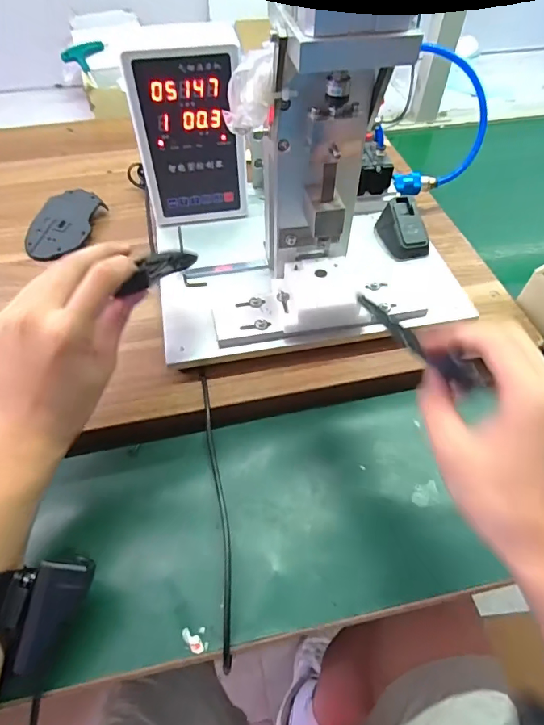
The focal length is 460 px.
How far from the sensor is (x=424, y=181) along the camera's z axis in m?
0.561

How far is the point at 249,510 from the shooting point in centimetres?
37.9

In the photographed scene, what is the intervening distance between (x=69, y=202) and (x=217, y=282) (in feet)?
0.800

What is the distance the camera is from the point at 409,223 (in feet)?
1.610

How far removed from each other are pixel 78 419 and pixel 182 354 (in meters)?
0.124

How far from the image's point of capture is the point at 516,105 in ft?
2.845

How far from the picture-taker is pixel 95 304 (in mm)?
286

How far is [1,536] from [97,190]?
453mm

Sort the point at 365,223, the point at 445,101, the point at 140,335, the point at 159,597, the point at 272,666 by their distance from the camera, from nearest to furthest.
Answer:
the point at 159,597
the point at 140,335
the point at 365,223
the point at 445,101
the point at 272,666

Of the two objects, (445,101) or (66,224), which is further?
(445,101)

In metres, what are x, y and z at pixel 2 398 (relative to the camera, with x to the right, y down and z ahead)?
(-0.175, 0.023, 0.297)

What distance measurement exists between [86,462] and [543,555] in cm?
35.2

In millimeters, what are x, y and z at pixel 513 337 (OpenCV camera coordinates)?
(142, -15, 269)

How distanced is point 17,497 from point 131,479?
0.119 m

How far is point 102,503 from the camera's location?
0.398 metres

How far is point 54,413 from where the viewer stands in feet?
0.980

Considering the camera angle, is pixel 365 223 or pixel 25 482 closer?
pixel 25 482

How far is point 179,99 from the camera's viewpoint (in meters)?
0.438

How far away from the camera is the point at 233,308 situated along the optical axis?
44.2 cm

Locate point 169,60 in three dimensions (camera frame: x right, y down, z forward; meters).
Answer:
(-0.092, -0.270, 0.409)

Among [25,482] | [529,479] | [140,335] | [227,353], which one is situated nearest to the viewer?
[529,479]

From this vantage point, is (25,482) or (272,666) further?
(272,666)
